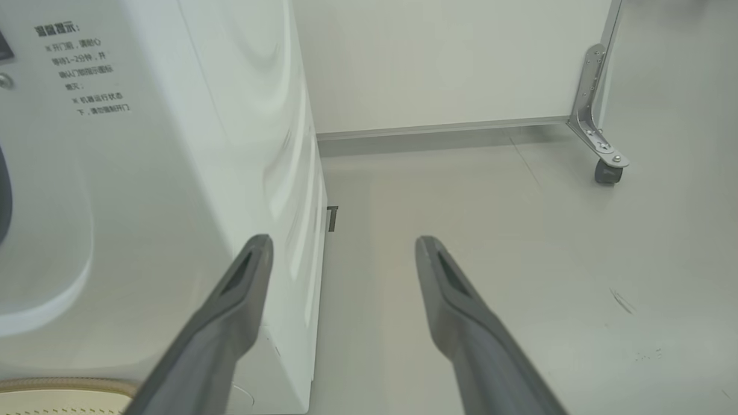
Need the farther of pixel x=410, y=408 and pixel x=74, y=322 from the camera. Answer in JSON.
Answer:
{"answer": "pixel x=410, y=408"}
How much farther off is pixel x=573, y=384 than pixel x=487, y=351? (in m) Roughly is fine. Answer in JSON.
Answer:
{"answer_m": 0.41}
Guess how far pixel x=522, y=198 is from the lens. (in m) Roughly is fine. Answer in JSON.
Answer:
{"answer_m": 0.79}
Quick check: how far is pixel x=392, y=266 from pixel x=522, y=198? (in m) Roughly is fine. Answer in JSON.
Answer:
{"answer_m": 0.32}
